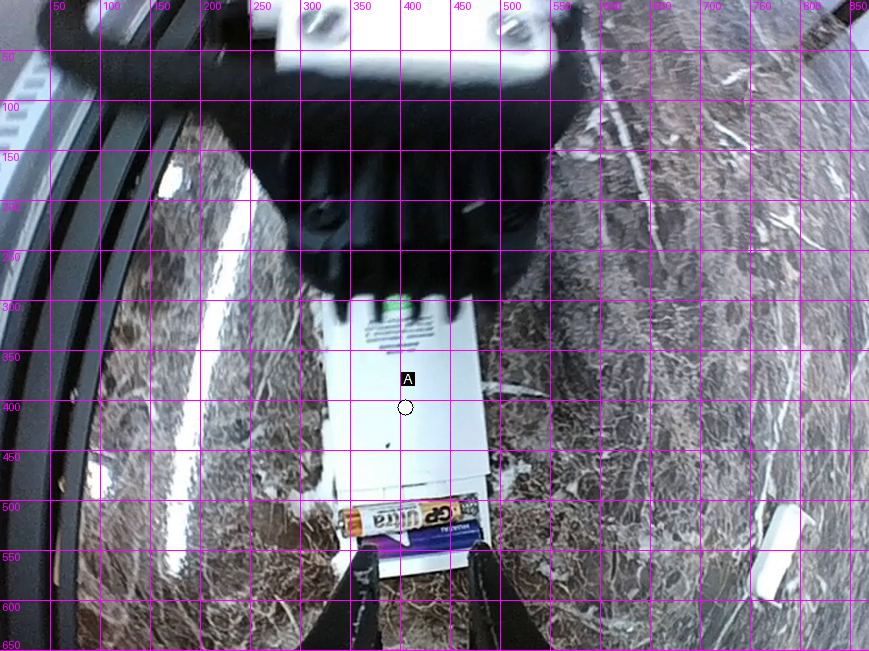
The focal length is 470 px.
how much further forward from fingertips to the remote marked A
roughly 2.7 in
